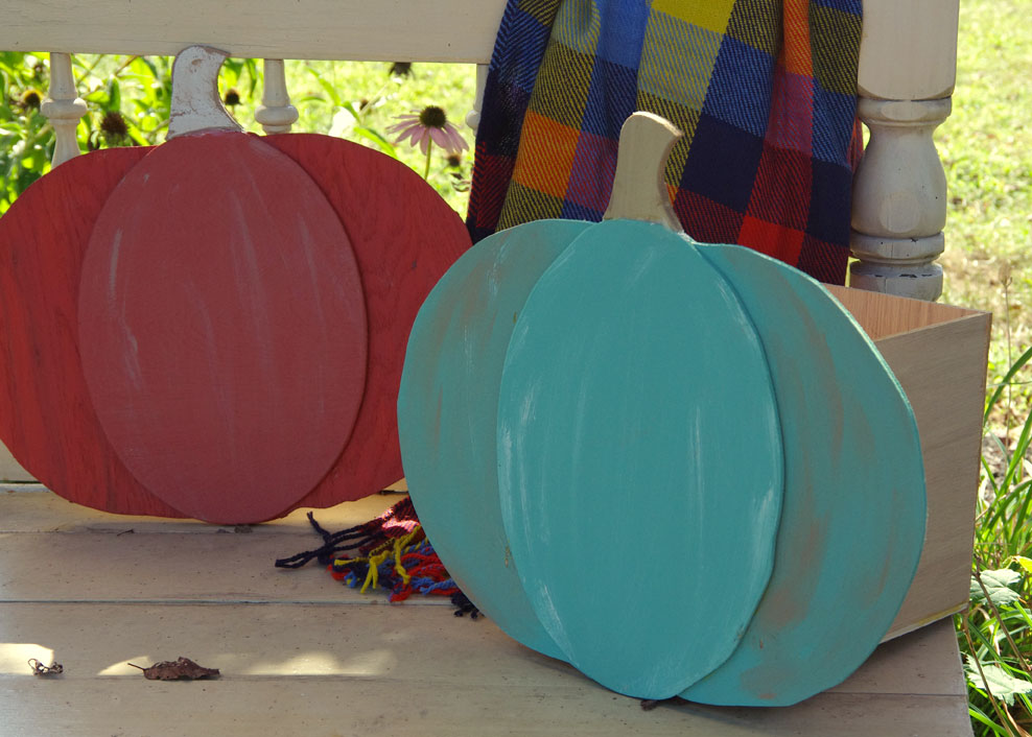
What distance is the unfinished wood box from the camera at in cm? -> 105.4 centimeters
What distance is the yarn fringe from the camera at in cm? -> 118.9 centimeters
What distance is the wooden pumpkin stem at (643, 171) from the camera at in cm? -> 98.1 centimeters
